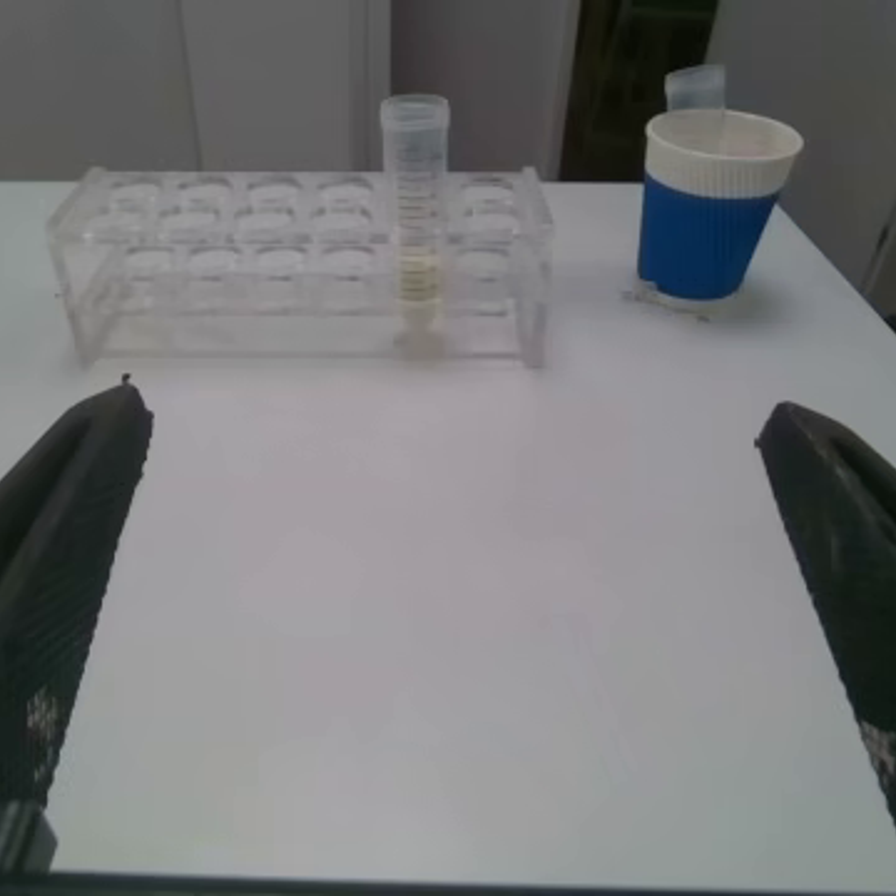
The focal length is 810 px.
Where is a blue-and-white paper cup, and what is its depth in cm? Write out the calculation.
Pixel: (705, 182)
Edge pixels: (713, 303), (727, 110)
Size in the image = √((727 - 713)² + (303 - 110)²) = 194 px
Real size ≈ 10.4 cm
Distance from the camera = focal length × real size / size in the image = 810 × 10.4 / 194 = 43.4 cm
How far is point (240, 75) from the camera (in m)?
1.198
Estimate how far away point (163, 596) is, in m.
0.300
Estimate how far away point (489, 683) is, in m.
0.271
